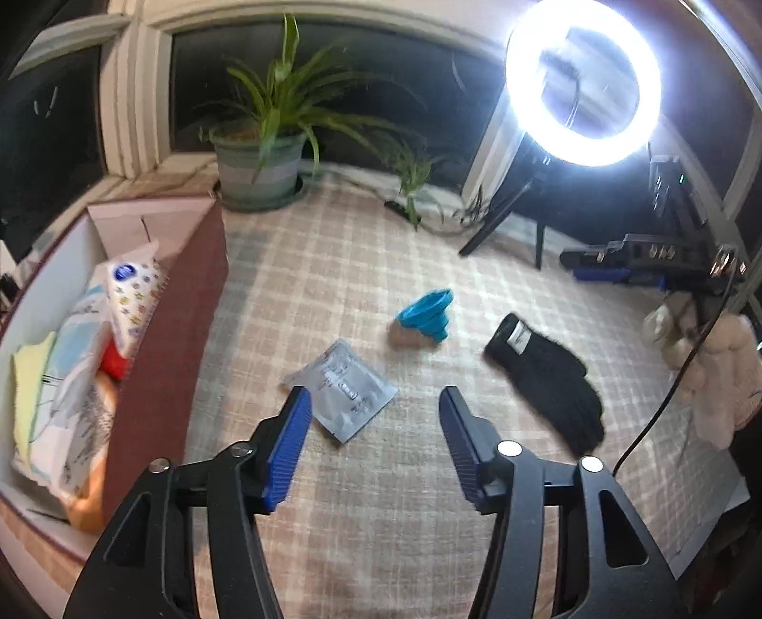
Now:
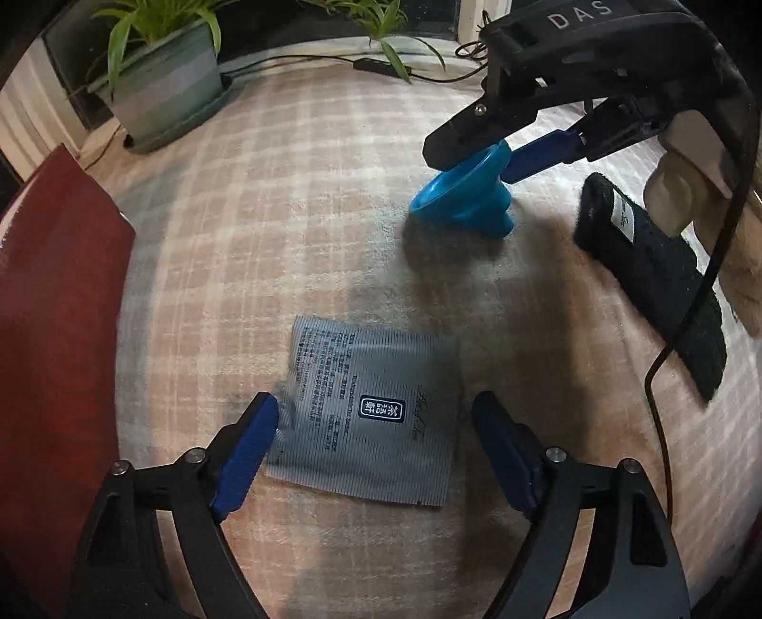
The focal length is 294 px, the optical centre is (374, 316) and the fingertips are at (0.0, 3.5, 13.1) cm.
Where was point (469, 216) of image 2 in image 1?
[426, 326]
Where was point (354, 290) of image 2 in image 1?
[362, 348]
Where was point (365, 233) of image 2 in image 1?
[372, 324]
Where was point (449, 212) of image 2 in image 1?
[416, 323]
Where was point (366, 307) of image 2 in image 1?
[366, 357]
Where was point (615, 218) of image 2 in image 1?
[511, 339]
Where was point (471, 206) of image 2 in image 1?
[428, 321]
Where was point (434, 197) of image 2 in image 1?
[410, 315]
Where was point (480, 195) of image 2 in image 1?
[435, 315]
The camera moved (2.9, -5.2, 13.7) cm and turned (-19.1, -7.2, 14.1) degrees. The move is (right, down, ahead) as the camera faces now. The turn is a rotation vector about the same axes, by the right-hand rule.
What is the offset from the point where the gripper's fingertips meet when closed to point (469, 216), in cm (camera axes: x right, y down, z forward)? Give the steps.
Same point in image 1: (426, 326)
Lens distortion: too large to triangulate
Depth by eye ≈ 13.0 cm
Right of the camera ≈ 4.5 cm
Down from the camera ≈ -4.8 cm
Offset = (right, down, depth) - fingertips = (4.5, -4.8, 13.0) - (0.0, 3.5, 13.1) = (4.5, -8.3, -0.1) cm
Would the fingertips close on that exact spot? no
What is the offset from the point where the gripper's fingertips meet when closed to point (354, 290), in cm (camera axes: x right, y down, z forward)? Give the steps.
Same point in image 1: (362, 348)
Lens distortion: small
Without the rotation = (362, 348) rotated by (19.1, 7.2, -14.1) degrees = (395, 247)
Parallax in y = 247 - 290 = -43 px
Pixels from centre = 247 - 316 = -69 px
Depth = (focal length · move down - pixels from centre · move ahead) / parallax = (294 · (-5.2) - (-69) · 13.7) / (-43) = (-1528.8 - (-945.3)) / (-43) = -583.5 / (-43) = 13.6 cm
Right of the camera = (x - centre x) · depth / focal length = (354 - 374) · 13.6 / 294 = -0.9 cm
Down from the camera = (y - centre y) · depth / focal length = (290 - 316) · 13.6 / 294 = -1.2 cm
Offset = (right, down, depth) - fingertips = (-0.9, -1.2, 13.6) - (0.0, 3.5, 13.1) = (-0.9, -4.7, 0.5) cm
Would the fingertips close on that exact spot? no
